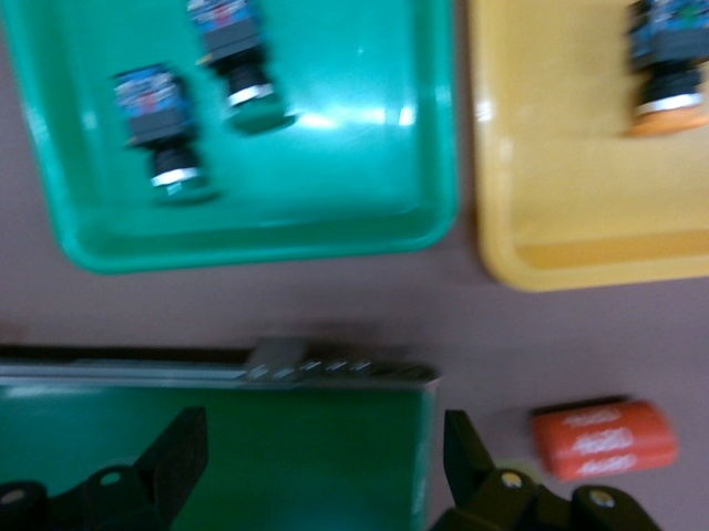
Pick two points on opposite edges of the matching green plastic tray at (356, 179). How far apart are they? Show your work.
Actual size ≈ 25.3 cm
Edge pixels: (32, 136), (454, 136)
Apparent size = 454 - 32 = 422 px
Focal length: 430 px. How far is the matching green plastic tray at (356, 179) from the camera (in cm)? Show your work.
Distance from the camera = focal length · actual size / apparent size = 430 · 25.3 / 422 = 25.8 cm
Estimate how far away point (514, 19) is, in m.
0.26
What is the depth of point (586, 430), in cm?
29.4
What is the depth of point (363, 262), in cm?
29.7
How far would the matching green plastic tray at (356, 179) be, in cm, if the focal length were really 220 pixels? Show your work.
Distance from the camera = focal length · actual size / apparent size = 220 · 25.3 / 422 = 13.2 cm
